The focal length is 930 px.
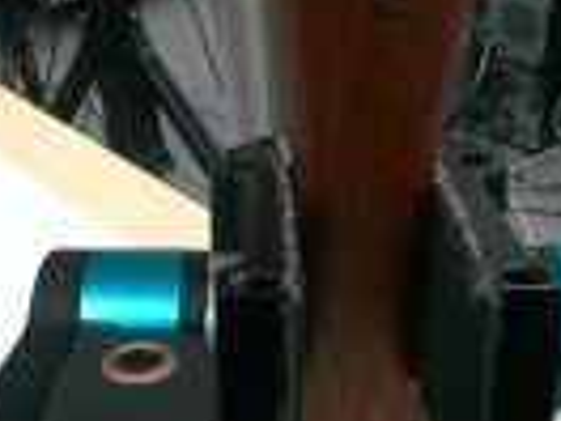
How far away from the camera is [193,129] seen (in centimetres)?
164.2

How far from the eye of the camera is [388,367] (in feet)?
0.334

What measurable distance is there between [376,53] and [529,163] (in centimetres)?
172.2

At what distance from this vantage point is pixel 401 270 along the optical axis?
3.75 inches

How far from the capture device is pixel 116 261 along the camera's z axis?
89 mm

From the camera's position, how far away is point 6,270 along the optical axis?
601 millimetres

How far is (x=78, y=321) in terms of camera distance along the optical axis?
0.273ft

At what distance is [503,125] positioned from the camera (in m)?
1.794

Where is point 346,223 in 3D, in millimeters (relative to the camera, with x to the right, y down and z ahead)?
(6, 1, 92)

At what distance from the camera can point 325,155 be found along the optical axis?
0.289 feet

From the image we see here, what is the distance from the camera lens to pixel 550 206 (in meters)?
1.636

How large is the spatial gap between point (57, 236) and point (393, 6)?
1.885 feet

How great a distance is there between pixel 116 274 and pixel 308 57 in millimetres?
27

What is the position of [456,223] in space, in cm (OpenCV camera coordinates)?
(1.6, 0.1, 8.7)

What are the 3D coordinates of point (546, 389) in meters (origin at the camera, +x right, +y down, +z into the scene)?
(0.022, 0.015, 0.080)
